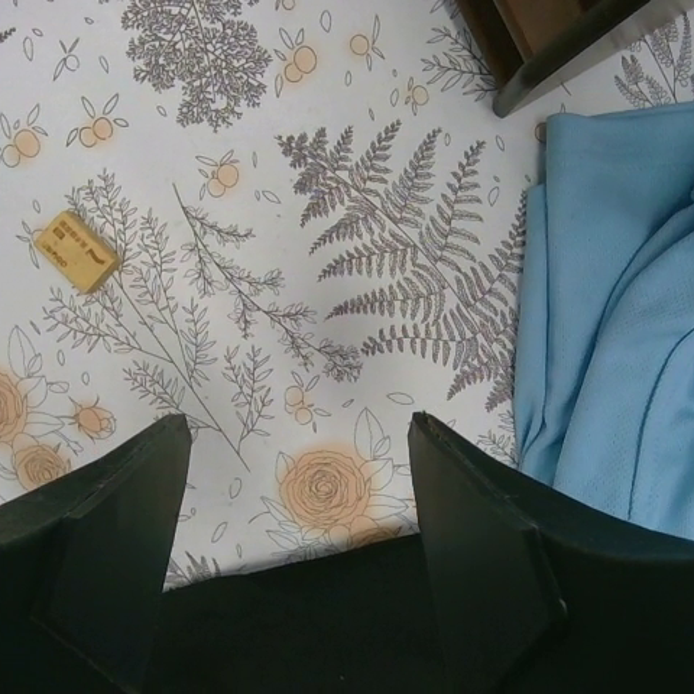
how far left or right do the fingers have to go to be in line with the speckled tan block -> Left by 10.3 cm
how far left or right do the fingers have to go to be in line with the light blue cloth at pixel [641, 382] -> Right by 13.9 cm
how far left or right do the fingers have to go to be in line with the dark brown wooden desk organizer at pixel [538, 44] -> Right by 8.3 cm
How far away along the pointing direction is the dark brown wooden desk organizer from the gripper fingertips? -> 12.9 cm
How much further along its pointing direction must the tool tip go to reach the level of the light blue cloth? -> 5.8 cm
